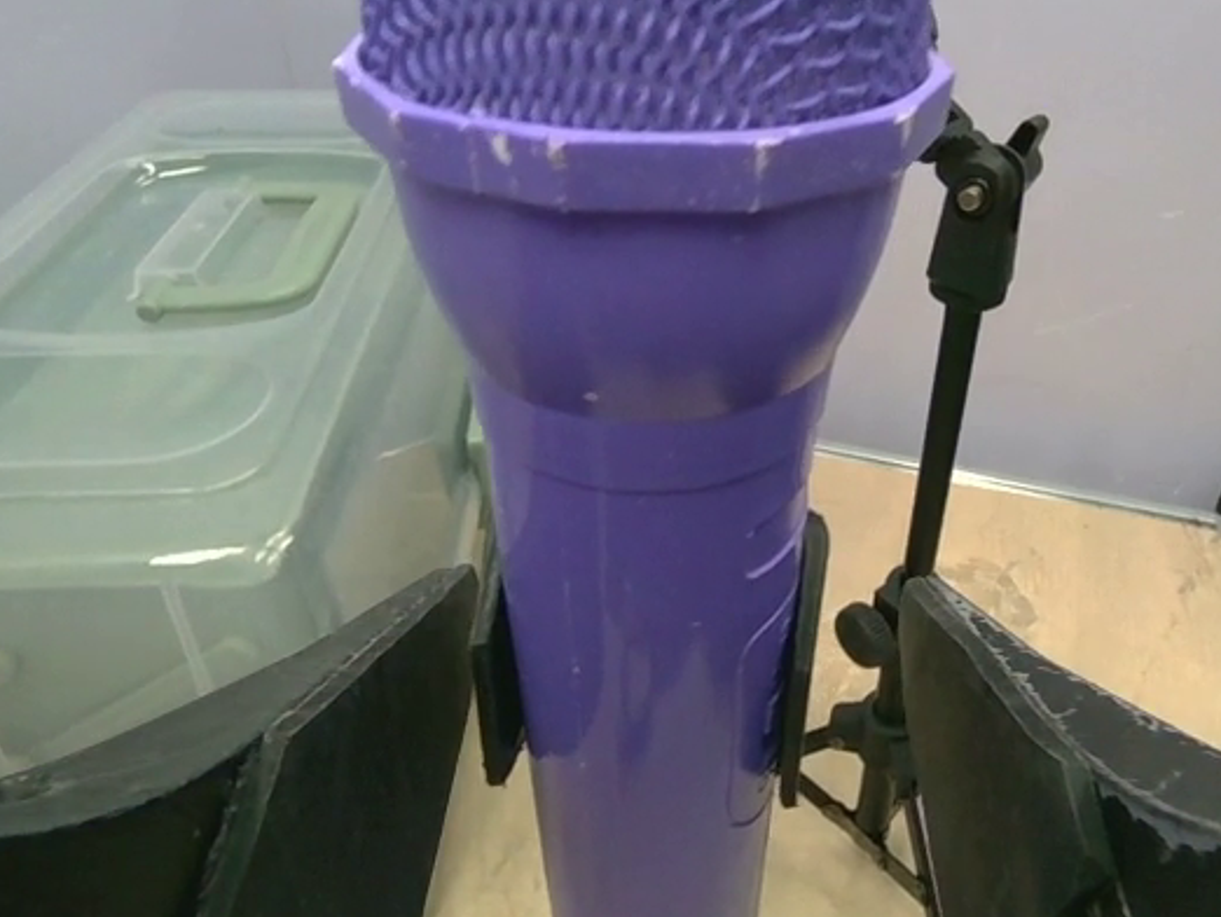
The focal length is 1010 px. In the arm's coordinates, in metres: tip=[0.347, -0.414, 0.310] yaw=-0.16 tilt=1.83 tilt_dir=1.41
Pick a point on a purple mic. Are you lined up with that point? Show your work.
Purple mic: pixel (646, 80)
Where the gripper would land if it went straight down: (699, 910)
Error right in the image ~ 0.000 m
Error up in the image ~ -0.038 m (measured in the arm's xy plane; from this camera angle, the point appears above the landing spot)
Image right, in the arm's axes = (cos(yaw), sin(yaw)) = (cos(-0.16), sin(-0.16)) = (0.987, -0.159)
Image up, in the arm's axes = (-sin(yaw), cos(yaw)) = (0.159, 0.987)
Move = error right * image right + error up * image up = 0.000 * (0.987, -0.159) + (-0.038) * (0.159, 0.987) = (-0.006, -0.038) m
Goal = tip + move = (0.347, -0.414) + (-0.006, -0.038) = (0.341, -0.452) m
Length of the move = sqrt((-0.006)**2 + (-0.038)**2) = 0.038 m
Lined up (within 0.02 m)? 0.038 >= 0.02, so no
